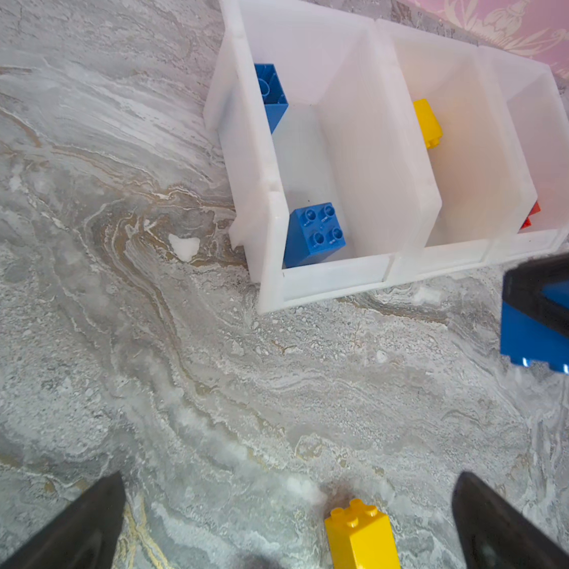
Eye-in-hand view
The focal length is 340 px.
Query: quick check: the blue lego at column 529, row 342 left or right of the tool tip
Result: Should be right.
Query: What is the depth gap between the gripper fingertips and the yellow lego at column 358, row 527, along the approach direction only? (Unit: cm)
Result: About 7.0 cm along the axis.
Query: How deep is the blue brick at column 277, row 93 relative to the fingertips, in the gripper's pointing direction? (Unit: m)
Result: Close to 0.223 m.
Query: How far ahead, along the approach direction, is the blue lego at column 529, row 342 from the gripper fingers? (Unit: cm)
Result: About 7.4 cm, forward only.
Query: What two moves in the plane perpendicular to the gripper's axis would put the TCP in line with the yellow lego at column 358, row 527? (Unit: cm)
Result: The gripper should go 4.6 cm right and 13.1 cm down.
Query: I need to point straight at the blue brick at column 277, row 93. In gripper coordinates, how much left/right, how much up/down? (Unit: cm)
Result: In the gripper frame, pointing the fingers straight at the blue brick at column 277, row 93 calls for a shift of 0.5 cm left and 10.0 cm up.
